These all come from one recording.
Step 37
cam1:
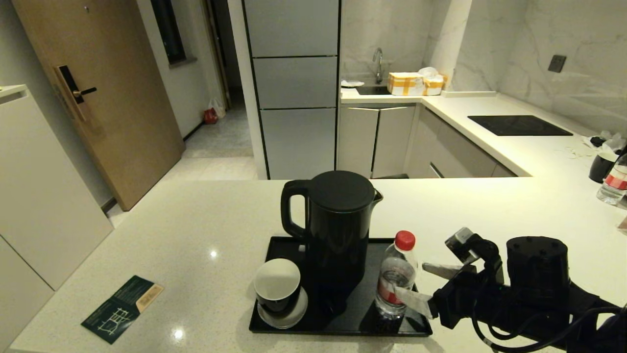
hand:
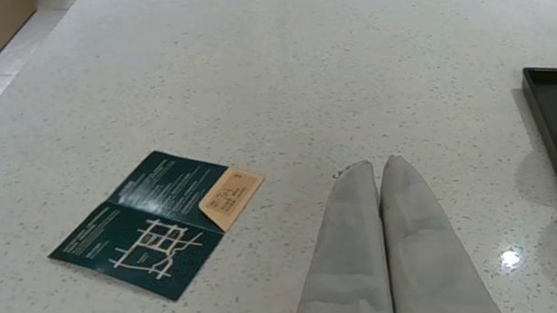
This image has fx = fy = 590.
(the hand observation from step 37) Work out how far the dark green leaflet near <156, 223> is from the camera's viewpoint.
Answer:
Around 42 cm
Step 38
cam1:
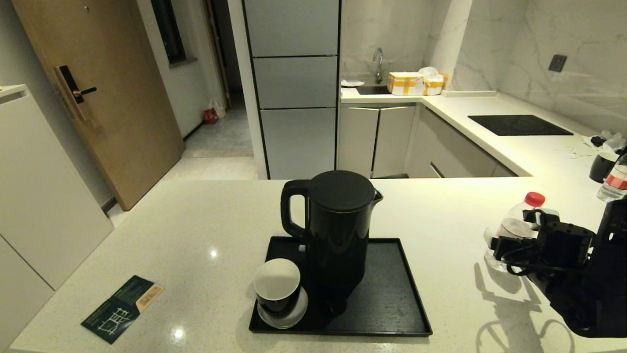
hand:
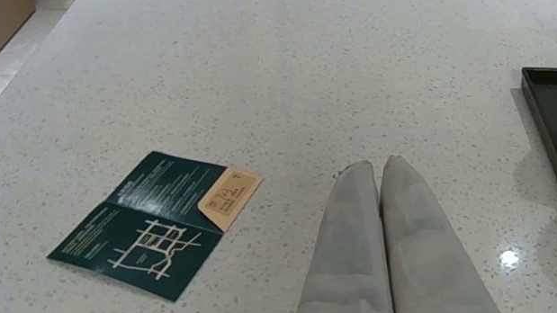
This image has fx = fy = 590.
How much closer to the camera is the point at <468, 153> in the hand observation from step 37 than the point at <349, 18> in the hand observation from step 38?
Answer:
21 cm
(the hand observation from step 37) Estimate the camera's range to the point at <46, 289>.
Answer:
Around 38 cm
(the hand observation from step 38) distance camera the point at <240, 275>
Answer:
Around 38 cm
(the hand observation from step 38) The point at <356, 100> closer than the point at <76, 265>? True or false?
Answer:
False
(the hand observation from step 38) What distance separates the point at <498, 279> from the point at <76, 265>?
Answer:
Around 28 cm
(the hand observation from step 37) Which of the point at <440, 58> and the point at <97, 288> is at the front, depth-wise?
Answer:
The point at <97, 288>
